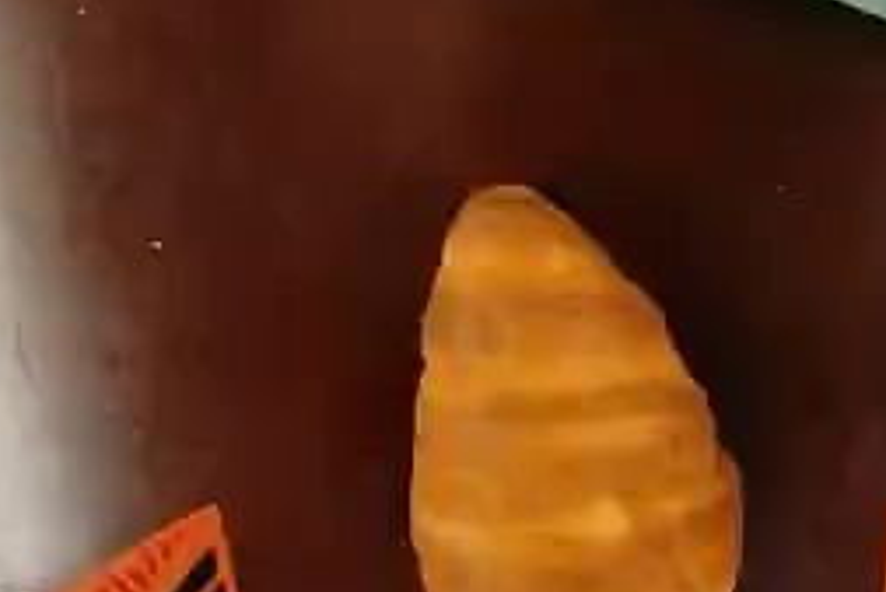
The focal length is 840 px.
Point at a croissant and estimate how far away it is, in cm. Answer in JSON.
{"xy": [576, 506], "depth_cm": 15.0}
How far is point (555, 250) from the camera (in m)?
0.16
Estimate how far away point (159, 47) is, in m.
0.17
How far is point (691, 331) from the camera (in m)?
0.18
